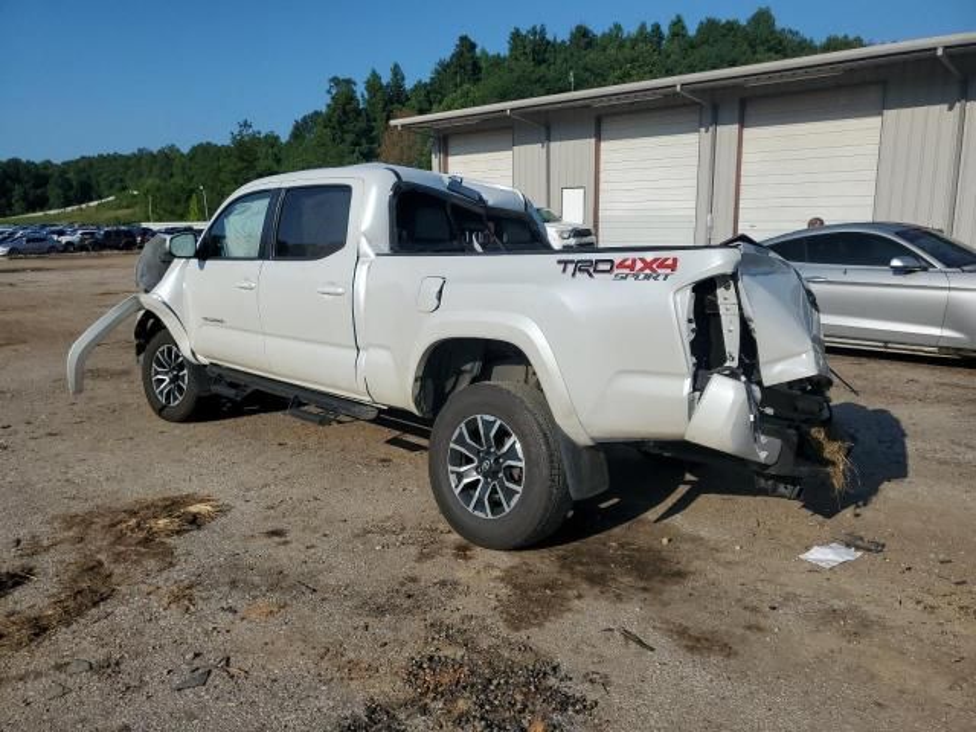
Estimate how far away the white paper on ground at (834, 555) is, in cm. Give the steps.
Edges: (801, 559), (860, 551)
True size ≈ 30.3 cm
Apparent size = √((860 − 801)² + (559 − 551)²) = 60 px
Focal length ≈ 820 px
Depth = focal length × true size ÷ apparent size = 820 × 30.3 ÷ 60 = 414.1 cm
